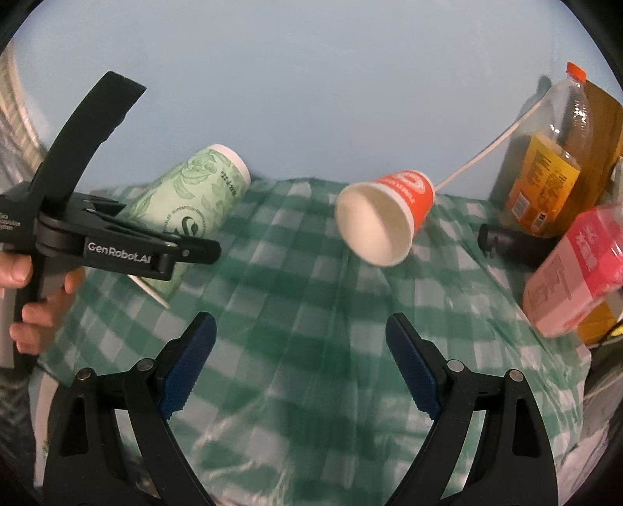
distance from camera to the surface at (348, 225)	26 cm.
distance from camera to the surface at (431, 263)	23 cm.
distance from camera to the surface at (231, 327)	22 cm.
distance from camera to the surface at (181, 154)	35 cm.
distance from camera to the surface at (396, 369)	18 cm.
distance from camera to the surface at (388, 406)	16 cm.
